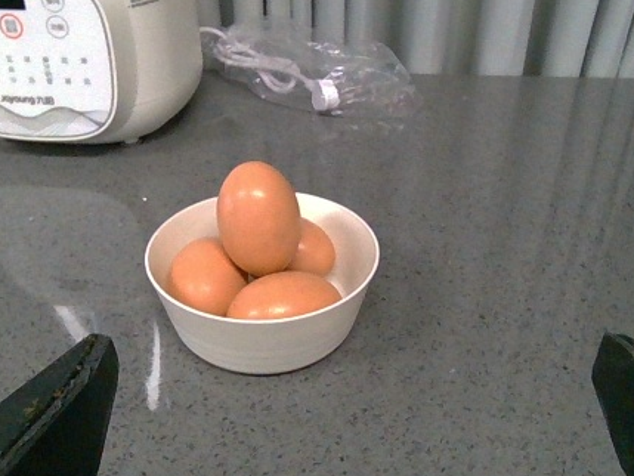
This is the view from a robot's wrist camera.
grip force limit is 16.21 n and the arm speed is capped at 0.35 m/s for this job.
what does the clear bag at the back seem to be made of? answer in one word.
plastic

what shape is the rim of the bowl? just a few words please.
round, like a circle

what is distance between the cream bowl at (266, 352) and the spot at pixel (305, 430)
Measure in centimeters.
3.8

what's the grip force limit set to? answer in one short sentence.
the grip force limit is 16.21 n.

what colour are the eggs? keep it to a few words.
light brownish orange

